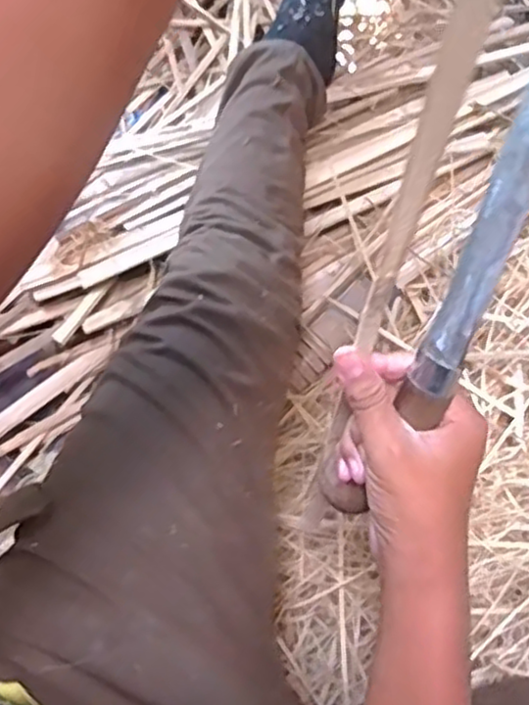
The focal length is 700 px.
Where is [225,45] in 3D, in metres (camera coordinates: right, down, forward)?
(-0.051, -0.412, 0.922)

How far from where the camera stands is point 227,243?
61.5 centimetres

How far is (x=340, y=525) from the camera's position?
2.211 feet

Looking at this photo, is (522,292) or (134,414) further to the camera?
(522,292)

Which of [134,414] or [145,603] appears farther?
[134,414]

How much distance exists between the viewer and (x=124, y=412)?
52.8cm

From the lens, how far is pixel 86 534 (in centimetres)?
46.1

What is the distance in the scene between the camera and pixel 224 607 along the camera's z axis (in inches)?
17.89

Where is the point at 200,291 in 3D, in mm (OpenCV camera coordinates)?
(-52, -51, 578)

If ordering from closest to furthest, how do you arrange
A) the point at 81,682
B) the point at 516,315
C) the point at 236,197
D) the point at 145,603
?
the point at 81,682
the point at 145,603
the point at 236,197
the point at 516,315

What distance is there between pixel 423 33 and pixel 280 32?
0.974 feet

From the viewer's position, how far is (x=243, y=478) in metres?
0.515

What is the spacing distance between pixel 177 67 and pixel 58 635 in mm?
775

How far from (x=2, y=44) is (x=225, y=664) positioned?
361 millimetres

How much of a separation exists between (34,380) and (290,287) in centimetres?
36.3

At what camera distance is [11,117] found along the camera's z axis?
0.692 feet

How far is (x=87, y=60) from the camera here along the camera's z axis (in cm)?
20.5

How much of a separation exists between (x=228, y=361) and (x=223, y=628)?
0.200 metres

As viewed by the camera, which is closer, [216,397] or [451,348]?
[451,348]

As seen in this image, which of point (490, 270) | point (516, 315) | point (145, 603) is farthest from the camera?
point (516, 315)

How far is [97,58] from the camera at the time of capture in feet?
0.676

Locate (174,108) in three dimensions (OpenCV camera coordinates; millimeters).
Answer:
(-116, -320, 908)

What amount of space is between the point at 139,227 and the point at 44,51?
63.8cm
